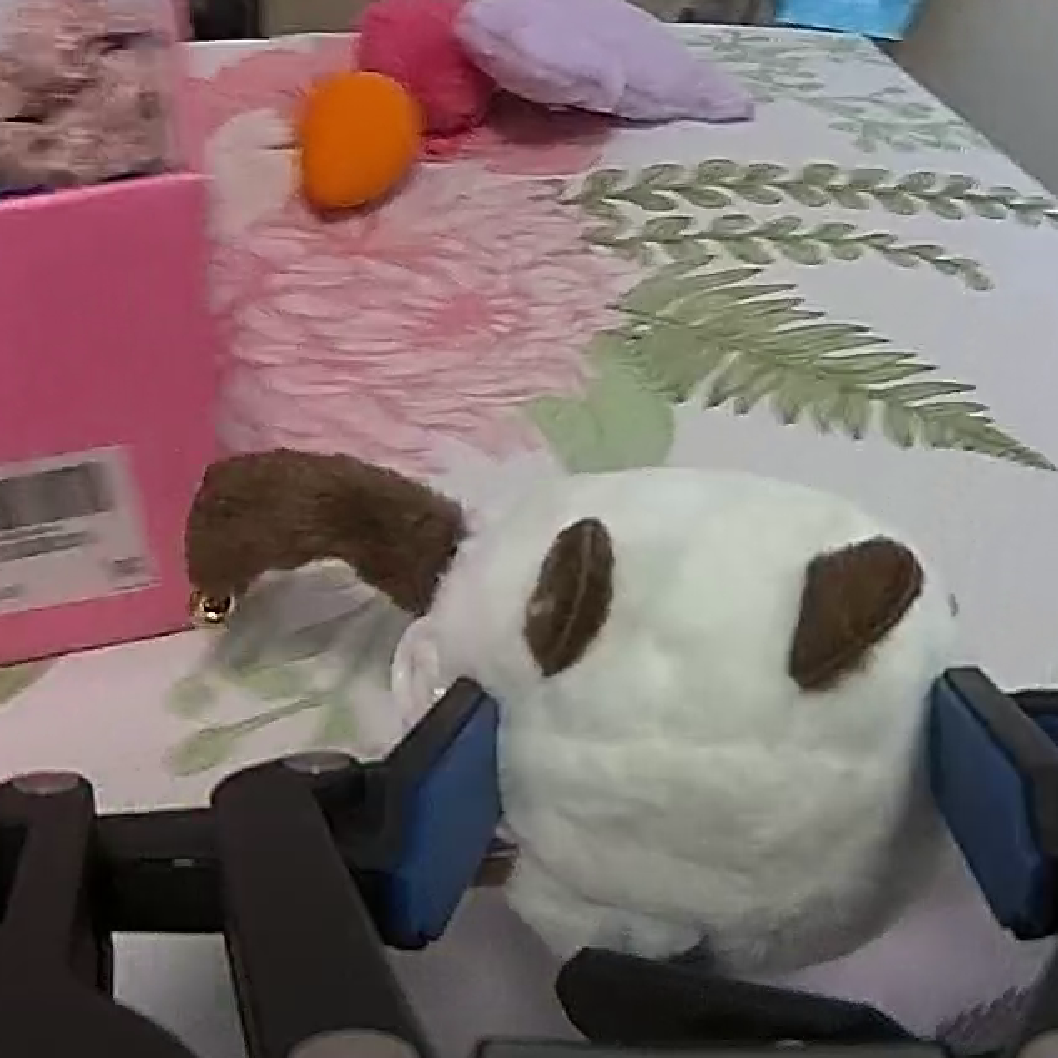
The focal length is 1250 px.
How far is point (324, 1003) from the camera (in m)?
0.065
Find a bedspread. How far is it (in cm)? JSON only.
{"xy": [863, 319], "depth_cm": 39.2}
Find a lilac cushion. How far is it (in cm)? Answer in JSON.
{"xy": [604, 52], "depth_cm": 42.8}
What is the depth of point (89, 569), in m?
0.227
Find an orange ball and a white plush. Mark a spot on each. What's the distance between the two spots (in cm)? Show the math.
Orange ball: at (359, 139), depth ≈ 38.1 cm
White plush: at (713, 720), depth ≈ 14.3 cm
Offset in the image plane ≈ 16.7 cm
Depth offset = 38.1 − 14.3 = 23.8 cm
Distance = √(offset in the image plane² + depth offset²) = √(16.7² + 23.8²) = 29.1 cm
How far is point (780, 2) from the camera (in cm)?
89.2
